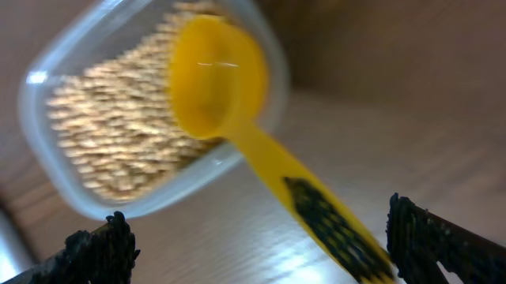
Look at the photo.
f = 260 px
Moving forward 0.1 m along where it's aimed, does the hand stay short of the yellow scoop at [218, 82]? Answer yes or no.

no

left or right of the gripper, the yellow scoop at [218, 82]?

left

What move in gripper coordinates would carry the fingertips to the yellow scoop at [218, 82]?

left by 0.019 m, then up by 0.041 m, then forward by 0.075 m

